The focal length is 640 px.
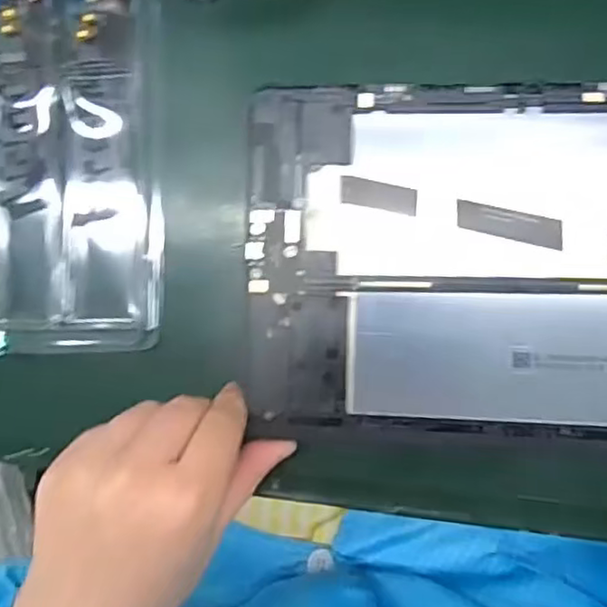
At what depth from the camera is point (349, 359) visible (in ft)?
0.935

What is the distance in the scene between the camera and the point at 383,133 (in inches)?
11.06

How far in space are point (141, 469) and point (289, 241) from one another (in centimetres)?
11.4

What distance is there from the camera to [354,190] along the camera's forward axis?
0.926ft

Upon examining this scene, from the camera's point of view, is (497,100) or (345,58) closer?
(497,100)

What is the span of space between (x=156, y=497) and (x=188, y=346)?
0.325 feet

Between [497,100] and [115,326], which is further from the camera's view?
[115,326]

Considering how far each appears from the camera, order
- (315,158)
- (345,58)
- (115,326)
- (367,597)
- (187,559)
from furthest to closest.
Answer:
(345,58) > (367,597) > (115,326) > (315,158) > (187,559)

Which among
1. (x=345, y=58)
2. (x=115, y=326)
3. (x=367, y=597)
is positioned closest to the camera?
(x=115, y=326)

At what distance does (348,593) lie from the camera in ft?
1.217

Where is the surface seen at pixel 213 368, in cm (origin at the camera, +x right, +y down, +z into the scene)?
(-4.4, 3.1, 31.3)

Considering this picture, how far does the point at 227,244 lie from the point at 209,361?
58 mm

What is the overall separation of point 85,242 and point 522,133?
8.28 inches

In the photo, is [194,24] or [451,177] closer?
[451,177]

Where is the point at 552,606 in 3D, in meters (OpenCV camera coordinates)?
(0.148, 0.180, 0.401)

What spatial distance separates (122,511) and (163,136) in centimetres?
17.6

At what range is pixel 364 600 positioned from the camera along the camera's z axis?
36.3cm

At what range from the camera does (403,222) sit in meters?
0.282

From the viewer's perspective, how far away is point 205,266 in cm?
31.4

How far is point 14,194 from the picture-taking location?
0.313 meters

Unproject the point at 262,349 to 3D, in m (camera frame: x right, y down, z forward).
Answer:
(-0.018, 0.020, 0.285)

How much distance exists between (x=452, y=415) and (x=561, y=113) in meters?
0.139

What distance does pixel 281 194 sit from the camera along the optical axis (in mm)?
282
